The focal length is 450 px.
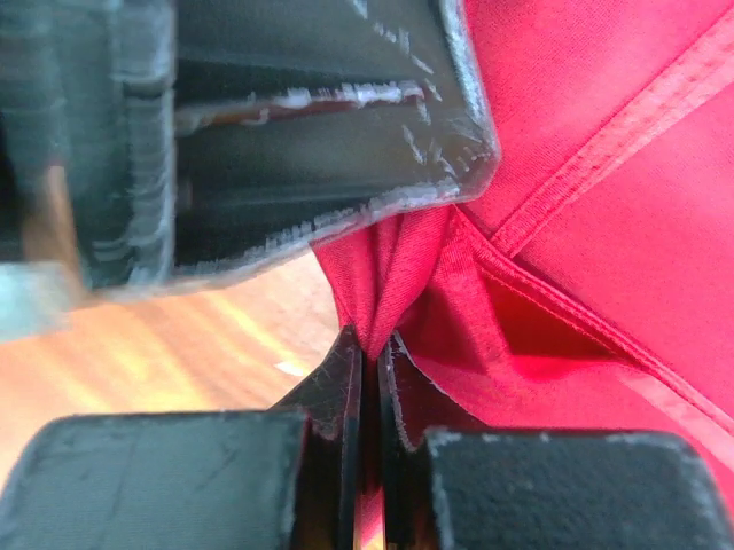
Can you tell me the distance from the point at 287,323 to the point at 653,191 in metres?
0.12

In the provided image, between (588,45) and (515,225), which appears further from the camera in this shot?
(515,225)

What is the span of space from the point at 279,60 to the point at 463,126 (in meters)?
0.04

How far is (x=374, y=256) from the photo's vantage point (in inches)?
4.79

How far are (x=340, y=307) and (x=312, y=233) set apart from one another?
0.07 meters

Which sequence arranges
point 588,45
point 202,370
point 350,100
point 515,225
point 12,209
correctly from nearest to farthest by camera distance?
point 12,209 → point 350,100 → point 588,45 → point 515,225 → point 202,370

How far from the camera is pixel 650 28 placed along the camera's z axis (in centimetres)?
10.5

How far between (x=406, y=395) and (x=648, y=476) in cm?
5.9

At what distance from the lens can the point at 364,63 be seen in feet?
0.23

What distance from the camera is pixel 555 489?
3.0 cm

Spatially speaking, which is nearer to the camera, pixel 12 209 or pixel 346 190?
pixel 12 209

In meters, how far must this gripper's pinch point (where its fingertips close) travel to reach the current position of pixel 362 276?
0.03

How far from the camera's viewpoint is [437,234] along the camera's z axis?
12.4 centimetres

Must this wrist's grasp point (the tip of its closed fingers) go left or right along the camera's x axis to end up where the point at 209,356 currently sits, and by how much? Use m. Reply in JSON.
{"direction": "left", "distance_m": 0.063}

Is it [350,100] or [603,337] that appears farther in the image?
[603,337]

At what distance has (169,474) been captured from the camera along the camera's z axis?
0.103 ft

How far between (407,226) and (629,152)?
0.200 feet

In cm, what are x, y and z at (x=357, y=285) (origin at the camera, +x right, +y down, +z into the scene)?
(-0.5, 0.1, 12.2)

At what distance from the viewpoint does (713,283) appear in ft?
0.41

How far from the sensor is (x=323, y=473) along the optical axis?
0.05 meters

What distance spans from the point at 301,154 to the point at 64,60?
35mm

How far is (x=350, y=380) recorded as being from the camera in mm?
97

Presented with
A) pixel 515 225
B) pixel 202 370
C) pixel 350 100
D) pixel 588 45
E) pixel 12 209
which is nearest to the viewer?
pixel 12 209

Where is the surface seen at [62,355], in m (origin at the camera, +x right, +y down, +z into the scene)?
(-0.132, 0.031, 0.187)

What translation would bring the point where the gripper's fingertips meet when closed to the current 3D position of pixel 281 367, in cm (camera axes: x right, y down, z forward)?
(-3.4, 1.4, 2.0)

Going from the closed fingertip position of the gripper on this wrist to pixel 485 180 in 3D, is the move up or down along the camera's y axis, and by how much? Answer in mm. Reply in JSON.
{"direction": "up", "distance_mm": 41}

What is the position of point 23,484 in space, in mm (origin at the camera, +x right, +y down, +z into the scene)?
(-24, 14, 31)
